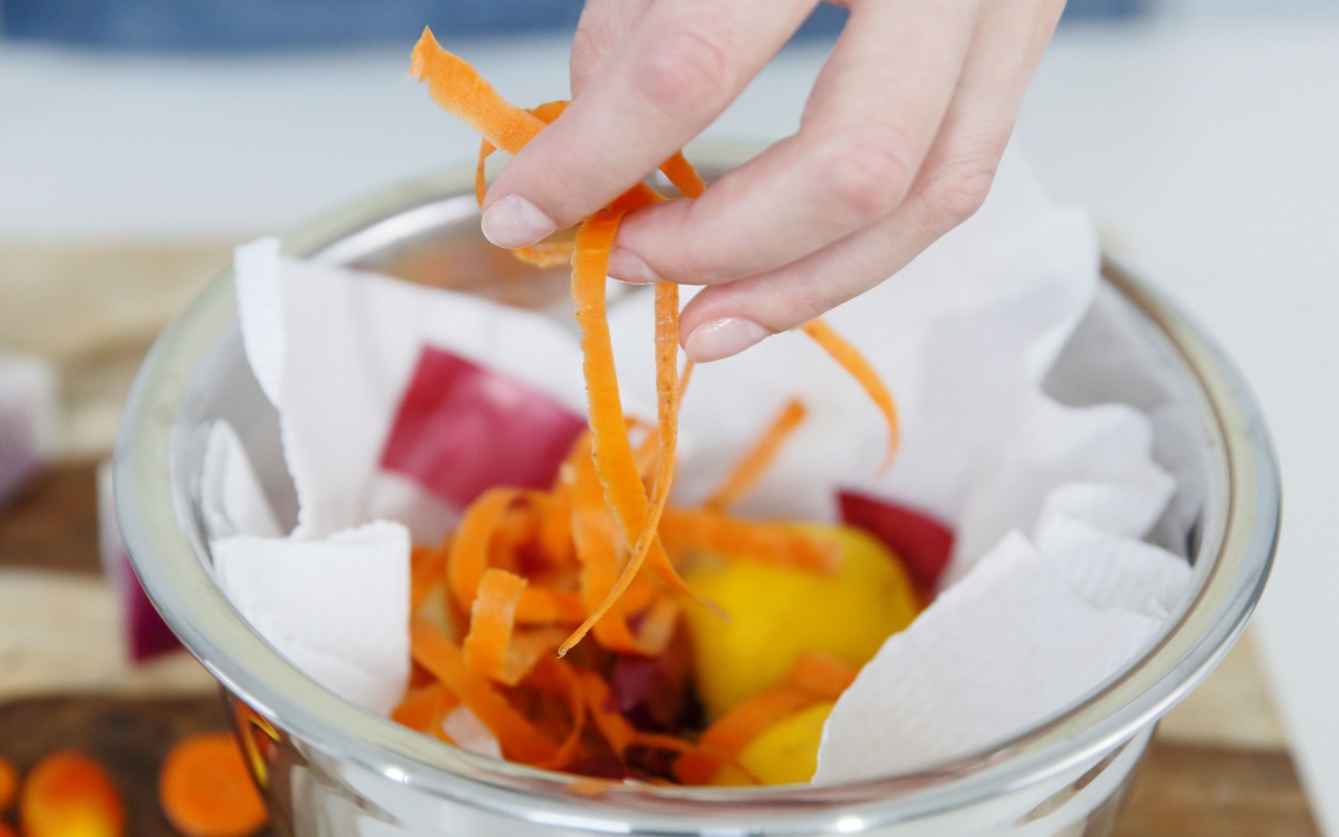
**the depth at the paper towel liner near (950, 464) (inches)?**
12.4

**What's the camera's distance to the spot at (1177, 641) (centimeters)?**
23.3

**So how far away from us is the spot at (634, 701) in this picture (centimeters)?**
27.7

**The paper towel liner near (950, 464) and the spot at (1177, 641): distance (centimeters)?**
8.7

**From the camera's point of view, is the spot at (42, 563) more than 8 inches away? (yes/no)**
Yes

